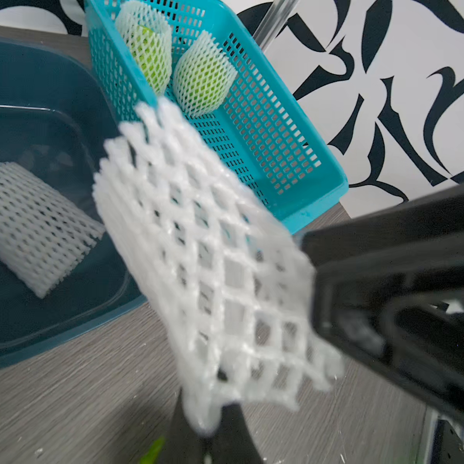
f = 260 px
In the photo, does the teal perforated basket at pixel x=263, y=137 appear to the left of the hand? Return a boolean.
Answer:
false
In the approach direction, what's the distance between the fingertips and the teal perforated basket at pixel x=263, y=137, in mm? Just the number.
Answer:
371
